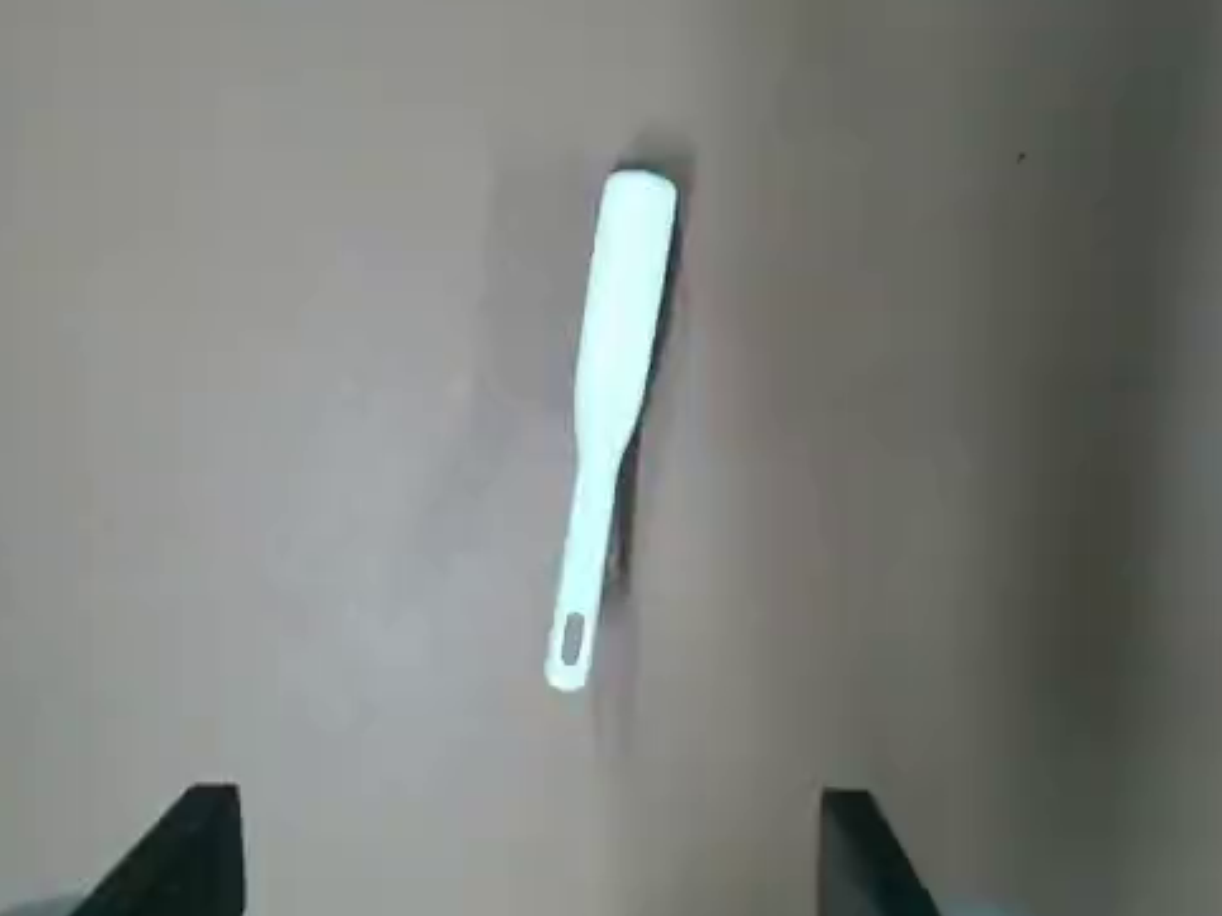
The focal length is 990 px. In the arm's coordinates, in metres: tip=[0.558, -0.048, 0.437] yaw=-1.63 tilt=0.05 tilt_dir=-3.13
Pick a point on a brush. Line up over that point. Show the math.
Brush: at (608, 416)
Going straight down, the gripper lands at: (583, 455)
Offset right in the picture ≈ 0.014 m
Offset up in the picture ≈ 0.022 m
Picture right, in the arm's axes = (cos(yaw), sin(yaw)) = (cos(-1.63), sin(-1.63)) = (-0.059, -0.998)
Picture up, in the arm's axes = (-sin(yaw), cos(yaw)) = (0.998, -0.059)
Move = offset right × picture right + offset up × picture up = 0.014 × (-0.059, -0.998) + 0.022 × (0.998, -0.059) = (0.021, -0.015) m
Target = tip + move = (0.558, -0.048) + (0.021, -0.015) = (0.579, -0.063) m
Distance to move = √(0.021² + (-0.015)²) = 0.026 m
Lined up to begin with (within 0.02 m)? 0.026 ≥ 0.02, so no
